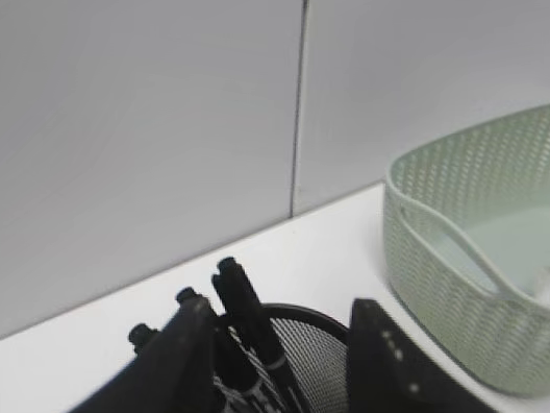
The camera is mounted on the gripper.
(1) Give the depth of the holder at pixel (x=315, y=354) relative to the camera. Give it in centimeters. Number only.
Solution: 21.0
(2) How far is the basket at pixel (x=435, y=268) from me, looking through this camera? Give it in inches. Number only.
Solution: 11.3
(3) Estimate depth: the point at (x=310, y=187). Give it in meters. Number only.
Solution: 0.404
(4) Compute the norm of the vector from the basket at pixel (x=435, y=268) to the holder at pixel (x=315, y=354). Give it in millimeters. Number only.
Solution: 109
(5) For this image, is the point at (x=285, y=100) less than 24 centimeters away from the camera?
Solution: no
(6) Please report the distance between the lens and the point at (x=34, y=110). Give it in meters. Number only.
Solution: 0.259
